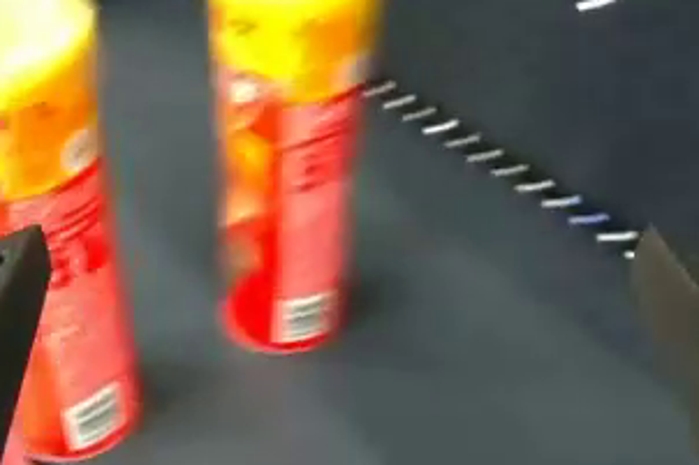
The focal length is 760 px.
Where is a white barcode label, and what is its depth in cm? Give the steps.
Pixel: (93, 415)
Edge pixels: (68, 433), (119, 405)
Apparent size = √((119 - 68)² + (433 - 405)²) = 58 px
Actual size ≈ 2.5 cm
Depth = focal length × actual size / apparent size = 760 × 2.5 / 58 = 32.8 cm
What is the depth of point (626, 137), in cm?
38.7
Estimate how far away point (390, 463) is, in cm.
37.7
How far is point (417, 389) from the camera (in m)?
0.408
